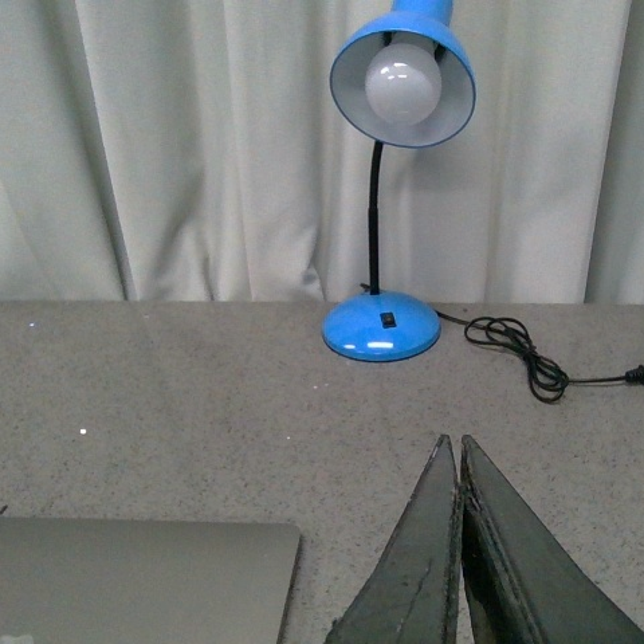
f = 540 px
(1) whats the distance to the blue desk lamp from the gripper fingers
Report lengths in cm. No need to be exact.
Solution: 36
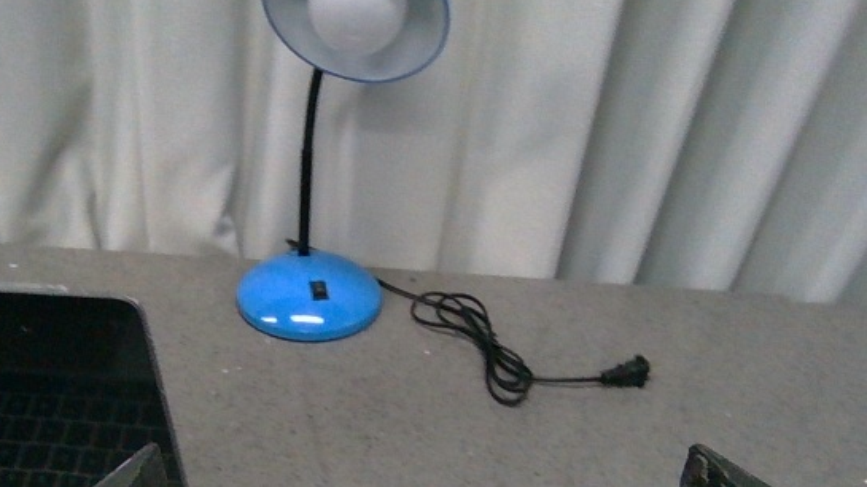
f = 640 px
(2) whats the distance to the blue lamp from the gripper fingers
Report lengths in cm. No need to be exact.
Solution: 34
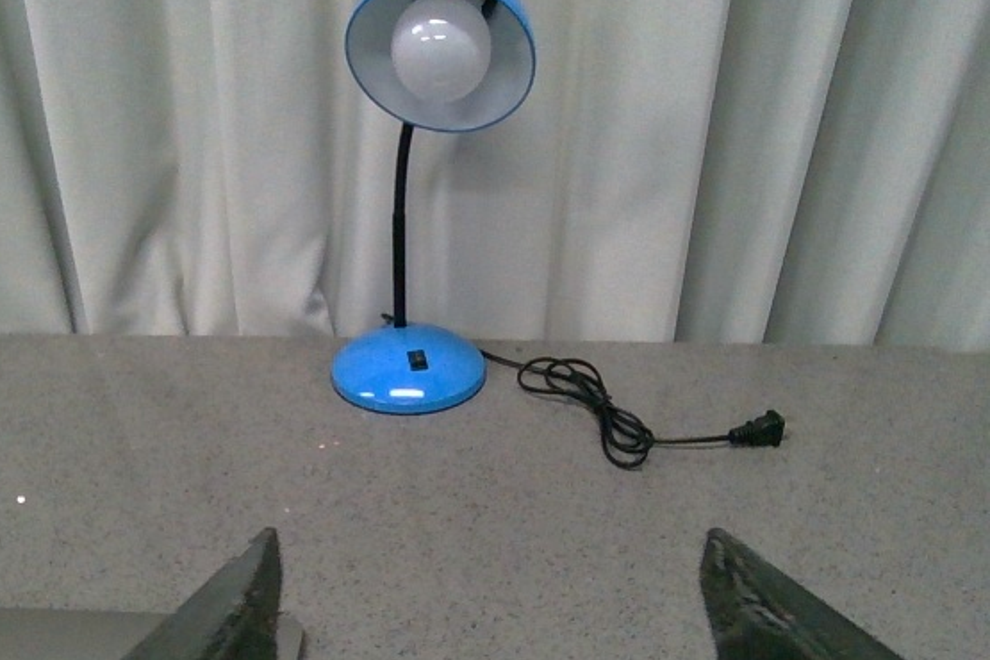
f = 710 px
(3) whats the distance to the blue desk lamp from the gripper fingers
Report lengths in cm. No need to be exact.
Solution: 38
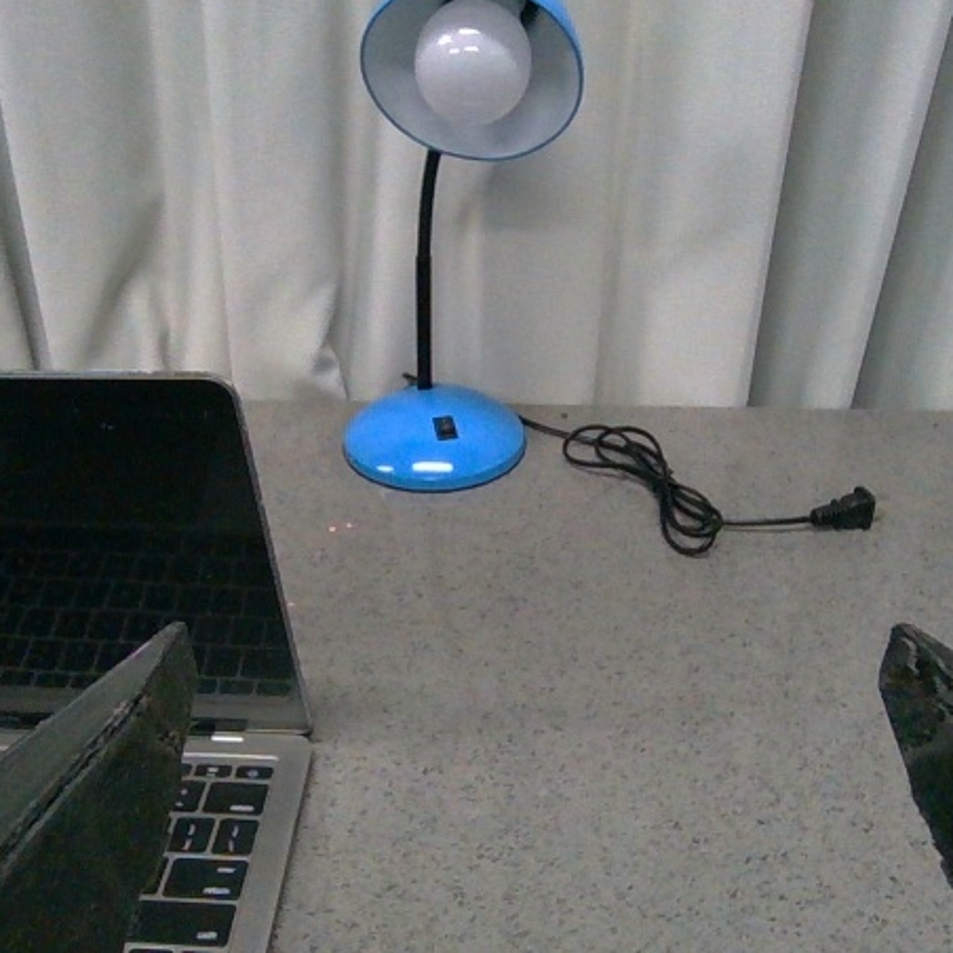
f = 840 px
(4) whats the distance to the blue desk lamp from the gripper fingers
Report lengths in cm. No need to be exact.
Solution: 38
